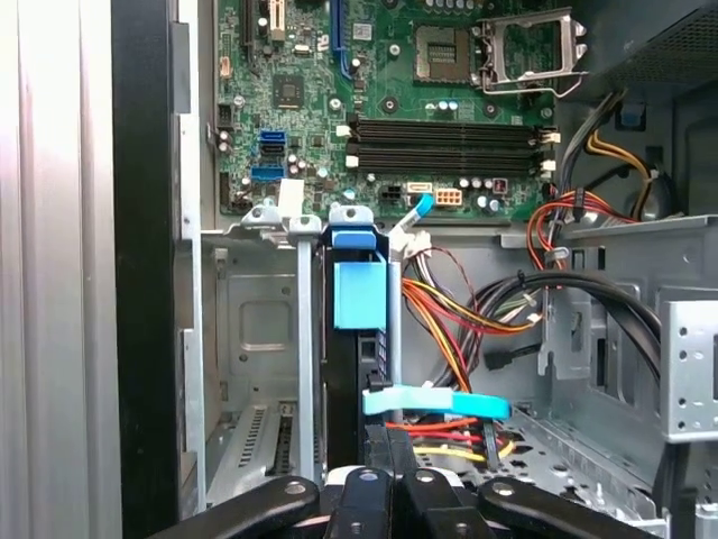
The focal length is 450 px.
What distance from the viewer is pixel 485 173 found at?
32.2cm

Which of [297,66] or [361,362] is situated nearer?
[361,362]

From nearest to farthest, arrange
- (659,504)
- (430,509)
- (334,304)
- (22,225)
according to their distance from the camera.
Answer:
(430,509), (334,304), (659,504), (22,225)

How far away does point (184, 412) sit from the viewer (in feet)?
0.52

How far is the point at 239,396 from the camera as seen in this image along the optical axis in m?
0.32

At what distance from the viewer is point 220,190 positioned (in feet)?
0.99

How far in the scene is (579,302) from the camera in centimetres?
29.3

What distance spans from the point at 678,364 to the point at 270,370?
9.69 inches

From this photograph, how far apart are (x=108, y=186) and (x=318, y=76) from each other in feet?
0.55

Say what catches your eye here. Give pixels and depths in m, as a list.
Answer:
- disk [357,337]: 0.180 m

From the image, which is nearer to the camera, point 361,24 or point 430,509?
point 430,509

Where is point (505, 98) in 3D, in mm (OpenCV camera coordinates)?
(109, -131, 327)

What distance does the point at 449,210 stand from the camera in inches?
12.80

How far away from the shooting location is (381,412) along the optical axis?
0.576 feet

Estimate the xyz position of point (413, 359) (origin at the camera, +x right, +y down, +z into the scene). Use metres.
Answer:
(0.042, 0.065, 0.340)

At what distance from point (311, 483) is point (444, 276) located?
0.830 feet

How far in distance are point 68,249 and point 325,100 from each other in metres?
0.21

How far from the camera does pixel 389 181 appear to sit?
1.041 feet
